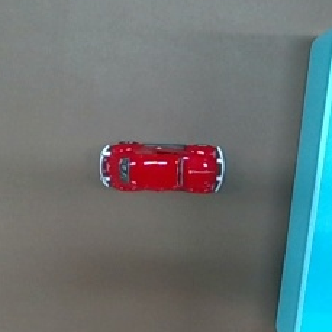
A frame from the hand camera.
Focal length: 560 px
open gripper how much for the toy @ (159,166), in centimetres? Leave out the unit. 4.2
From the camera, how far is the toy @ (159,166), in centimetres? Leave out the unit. 49.4
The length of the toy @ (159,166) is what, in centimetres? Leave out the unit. 11.3
